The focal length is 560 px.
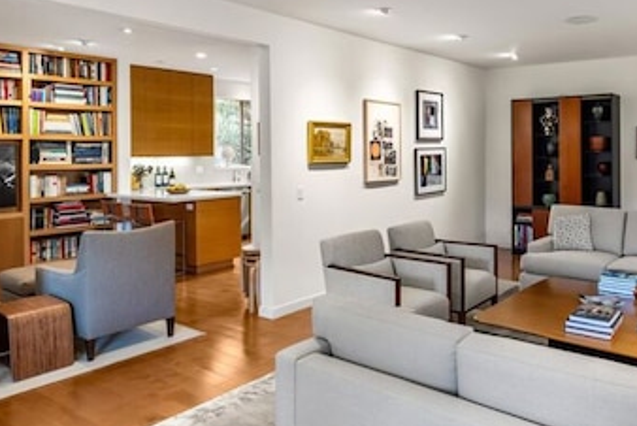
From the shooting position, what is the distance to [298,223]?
5.23 meters

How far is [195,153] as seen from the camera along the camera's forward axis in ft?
26.5

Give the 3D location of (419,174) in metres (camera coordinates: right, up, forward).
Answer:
(1.24, 0.47, 6.57)

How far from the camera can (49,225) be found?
7.17m

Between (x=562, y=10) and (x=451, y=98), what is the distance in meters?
2.81

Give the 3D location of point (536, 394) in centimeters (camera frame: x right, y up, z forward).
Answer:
(68, -56, 165)

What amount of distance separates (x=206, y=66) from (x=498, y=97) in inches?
159

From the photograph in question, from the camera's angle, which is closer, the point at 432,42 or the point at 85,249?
the point at 85,249

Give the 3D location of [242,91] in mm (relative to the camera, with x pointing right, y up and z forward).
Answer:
(-1165, 1984, 9296)

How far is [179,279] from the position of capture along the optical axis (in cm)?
683

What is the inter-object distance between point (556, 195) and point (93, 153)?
5.87 meters

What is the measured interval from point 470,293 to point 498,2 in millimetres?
2323

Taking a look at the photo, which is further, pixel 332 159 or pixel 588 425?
pixel 332 159

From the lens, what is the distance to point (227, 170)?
8.96 metres

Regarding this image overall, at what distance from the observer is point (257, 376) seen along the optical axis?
3806 millimetres

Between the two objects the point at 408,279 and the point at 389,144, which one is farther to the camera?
the point at 389,144

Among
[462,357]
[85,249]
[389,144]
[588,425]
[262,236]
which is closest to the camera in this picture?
[588,425]

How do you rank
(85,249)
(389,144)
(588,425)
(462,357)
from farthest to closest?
(389,144), (85,249), (462,357), (588,425)

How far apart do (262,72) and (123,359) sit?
8.28 ft

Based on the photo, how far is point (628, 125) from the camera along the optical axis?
252 inches

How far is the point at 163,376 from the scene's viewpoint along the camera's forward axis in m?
3.94

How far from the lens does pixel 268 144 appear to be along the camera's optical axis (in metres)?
4.96

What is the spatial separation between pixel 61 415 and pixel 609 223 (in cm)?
464
